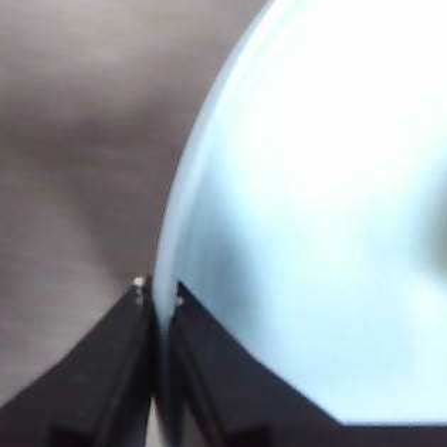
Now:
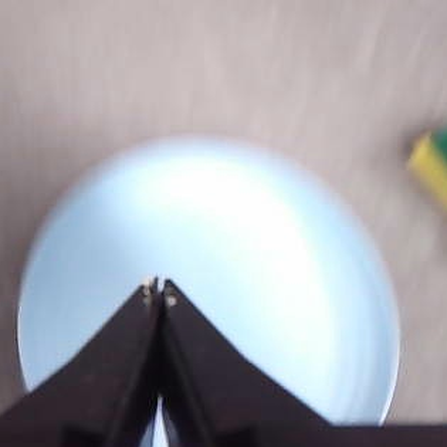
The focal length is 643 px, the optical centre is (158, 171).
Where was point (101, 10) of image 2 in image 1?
out of view
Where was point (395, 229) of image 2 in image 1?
hidden
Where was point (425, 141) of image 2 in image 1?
hidden
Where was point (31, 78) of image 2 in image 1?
out of view
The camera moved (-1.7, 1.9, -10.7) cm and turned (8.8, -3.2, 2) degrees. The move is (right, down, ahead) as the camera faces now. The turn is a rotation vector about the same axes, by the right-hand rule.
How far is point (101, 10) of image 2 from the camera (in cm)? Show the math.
Same point in image 1: out of view, so can't triangulate
Estimated depth ~ 47.8 cm
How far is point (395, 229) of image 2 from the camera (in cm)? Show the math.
Same point in image 1: hidden, so can't triangulate
Estimated depth ~ 39.9 cm
